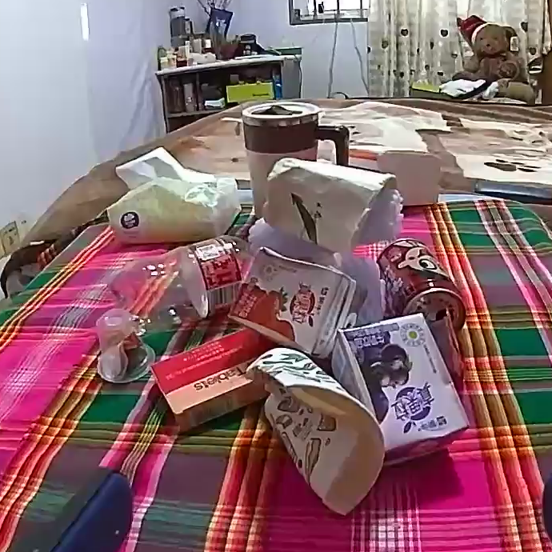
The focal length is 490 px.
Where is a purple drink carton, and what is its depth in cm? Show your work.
Position in the image: (408, 383)
Opposite edges: (369, 324), (425, 452)
Size in the image = sqrt((425 - 369)^2 + (452 - 324)^2) = 140 px
True size: about 7.2 cm
Depth = focal length * true size / size in the image = 490 * 7.2 / 140 = 25.2 cm
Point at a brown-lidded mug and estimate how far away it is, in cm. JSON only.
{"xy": [284, 139], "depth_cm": 49.5}
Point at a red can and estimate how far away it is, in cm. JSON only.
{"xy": [420, 283], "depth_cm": 33.3}
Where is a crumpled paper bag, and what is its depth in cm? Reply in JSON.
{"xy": [328, 199], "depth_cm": 30.7}
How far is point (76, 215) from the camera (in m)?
0.78
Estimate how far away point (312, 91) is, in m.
2.60
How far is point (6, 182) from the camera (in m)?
1.32
